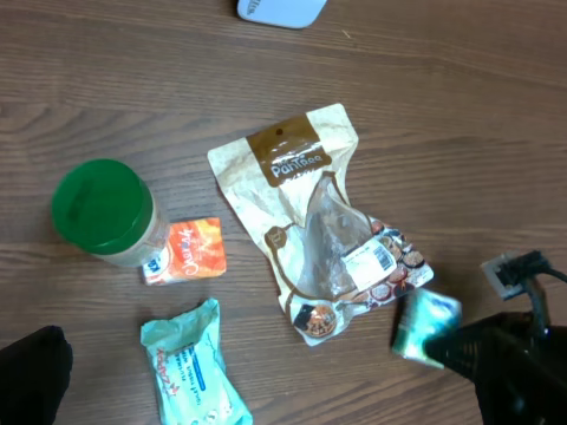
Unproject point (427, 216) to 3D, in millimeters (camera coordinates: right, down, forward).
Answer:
(172, 5, 476)

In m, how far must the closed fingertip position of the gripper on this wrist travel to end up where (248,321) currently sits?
0.296

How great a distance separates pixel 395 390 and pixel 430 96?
0.357 meters

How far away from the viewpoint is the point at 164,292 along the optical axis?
0.352m

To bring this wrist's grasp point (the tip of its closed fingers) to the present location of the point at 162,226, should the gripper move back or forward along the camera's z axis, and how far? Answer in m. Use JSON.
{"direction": "forward", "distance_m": 0.219}

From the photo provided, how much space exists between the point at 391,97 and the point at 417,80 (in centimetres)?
4.9

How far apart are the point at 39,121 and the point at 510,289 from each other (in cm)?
45.7

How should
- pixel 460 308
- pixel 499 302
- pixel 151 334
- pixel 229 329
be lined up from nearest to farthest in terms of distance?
pixel 151 334 → pixel 229 329 → pixel 460 308 → pixel 499 302

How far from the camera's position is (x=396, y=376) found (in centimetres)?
43.7

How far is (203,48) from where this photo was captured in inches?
15.40

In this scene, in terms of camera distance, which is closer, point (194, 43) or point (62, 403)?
point (62, 403)

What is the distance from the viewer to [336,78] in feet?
1.470

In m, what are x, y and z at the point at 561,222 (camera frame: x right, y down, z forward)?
(0.390, 0.014, 0.565)

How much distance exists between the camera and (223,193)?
0.382 meters

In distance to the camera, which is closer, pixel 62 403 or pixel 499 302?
pixel 62 403

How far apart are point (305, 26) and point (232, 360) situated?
1.216ft

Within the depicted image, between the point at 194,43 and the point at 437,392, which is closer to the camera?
the point at 194,43

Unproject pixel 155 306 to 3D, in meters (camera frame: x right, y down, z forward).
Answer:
(-0.119, 0.087, 0.347)

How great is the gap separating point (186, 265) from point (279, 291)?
0.107m

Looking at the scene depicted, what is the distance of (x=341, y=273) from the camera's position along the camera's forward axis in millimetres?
386

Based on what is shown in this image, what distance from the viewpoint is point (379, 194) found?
17.87 inches

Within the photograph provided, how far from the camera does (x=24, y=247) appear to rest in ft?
1.022

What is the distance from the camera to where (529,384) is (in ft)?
0.247

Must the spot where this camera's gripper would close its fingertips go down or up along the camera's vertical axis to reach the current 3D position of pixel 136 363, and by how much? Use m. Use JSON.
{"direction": "down", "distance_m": 0.102}

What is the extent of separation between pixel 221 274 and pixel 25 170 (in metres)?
0.195

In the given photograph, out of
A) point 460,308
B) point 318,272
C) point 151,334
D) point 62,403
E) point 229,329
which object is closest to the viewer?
point 62,403

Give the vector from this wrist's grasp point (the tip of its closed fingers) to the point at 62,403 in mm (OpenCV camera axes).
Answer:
(-42, 9, -13)
